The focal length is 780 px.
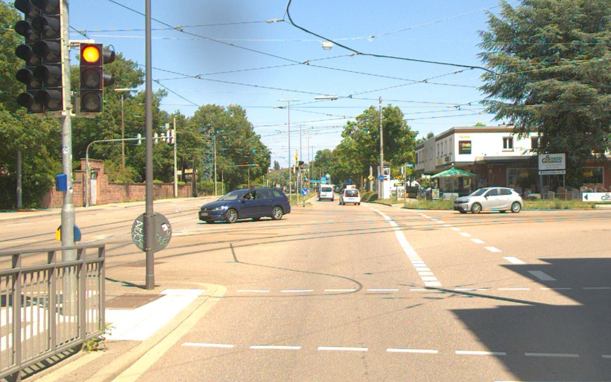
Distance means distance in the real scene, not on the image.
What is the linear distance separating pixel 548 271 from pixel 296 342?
733 centimetres

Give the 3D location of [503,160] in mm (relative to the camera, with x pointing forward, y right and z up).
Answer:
(71666, 18569, 2702)

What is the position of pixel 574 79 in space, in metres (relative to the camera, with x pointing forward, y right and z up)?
(60.96, 21.51, 8.57)

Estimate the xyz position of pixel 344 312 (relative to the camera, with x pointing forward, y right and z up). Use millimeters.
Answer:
(9700, 492, -1445)

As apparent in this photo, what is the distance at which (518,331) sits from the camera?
326 inches

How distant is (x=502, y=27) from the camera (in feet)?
213

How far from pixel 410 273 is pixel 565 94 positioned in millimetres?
46931

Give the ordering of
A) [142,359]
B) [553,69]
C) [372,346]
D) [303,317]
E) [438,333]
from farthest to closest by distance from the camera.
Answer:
[553,69] → [303,317] → [438,333] → [372,346] → [142,359]

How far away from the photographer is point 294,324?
9020mm

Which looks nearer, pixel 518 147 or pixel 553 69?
pixel 553 69

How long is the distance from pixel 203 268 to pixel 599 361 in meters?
9.44

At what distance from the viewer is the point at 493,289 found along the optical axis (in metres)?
11.5

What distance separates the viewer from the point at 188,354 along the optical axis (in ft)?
24.0

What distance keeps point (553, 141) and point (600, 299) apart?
174 feet

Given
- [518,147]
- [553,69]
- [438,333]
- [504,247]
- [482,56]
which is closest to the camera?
[438,333]

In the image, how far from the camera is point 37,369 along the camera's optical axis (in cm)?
671

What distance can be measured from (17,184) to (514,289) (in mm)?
51909

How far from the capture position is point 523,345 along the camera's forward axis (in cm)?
767

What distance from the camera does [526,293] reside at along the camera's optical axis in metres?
11.0

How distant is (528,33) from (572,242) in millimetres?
45967

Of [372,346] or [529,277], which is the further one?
[529,277]

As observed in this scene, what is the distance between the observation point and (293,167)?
216 feet

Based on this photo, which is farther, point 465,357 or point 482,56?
point 482,56
